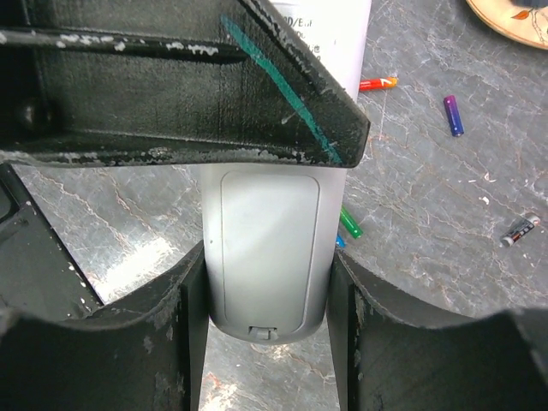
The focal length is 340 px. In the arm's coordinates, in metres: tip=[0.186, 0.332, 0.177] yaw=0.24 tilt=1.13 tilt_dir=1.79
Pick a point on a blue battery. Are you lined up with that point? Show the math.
Blue battery: at (449, 102)
Where the gripper would land if lowered vertically: (267, 246)
Gap right in the image ≈ 0.199 m
Gap up in the image ≈ 0.170 m
Image right, in the arm's axes = (cos(yaw), sin(yaw)) = (cos(0.24), sin(0.24)) = (0.971, 0.238)
Image up, in the arm's axes = (-sin(yaw), cos(yaw)) = (-0.238, 0.971)
Move = gap right × image right + gap up × image up = 0.199 × (0.971, 0.238) + 0.170 × (-0.238, 0.971) = (0.153, 0.212) m
Target = tip + move = (0.186, 0.332) + (0.153, 0.212) = (0.339, 0.544) m
Distance to move = √(0.153² + 0.212²) = 0.261 m
Lined up (within 0.02 m)? 0.261 ≥ 0.02, so no
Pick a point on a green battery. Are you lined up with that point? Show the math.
Green battery: at (347, 220)
Where the gripper would land if lowered vertically: (267, 246)
Gap right in the image ≈ 0.082 m
Gap up in the image ≈ 0.044 m
Image right, in the arm's axes = (cos(yaw), sin(yaw)) = (cos(0.24), sin(0.24)) = (0.971, 0.238)
Image up, in the arm's axes = (-sin(yaw), cos(yaw)) = (-0.238, 0.971)
Move = gap right × image right + gap up × image up = 0.082 × (0.971, 0.238) + 0.044 × (-0.238, 0.971) = (0.069, 0.062) m
Target = tip + move = (0.186, 0.332) + (0.069, 0.062) = (0.255, 0.394) m
Distance to move = √(0.069² + 0.062²) = 0.093 m
Lined up (within 0.02 m)? 0.093 ≥ 0.02, so no
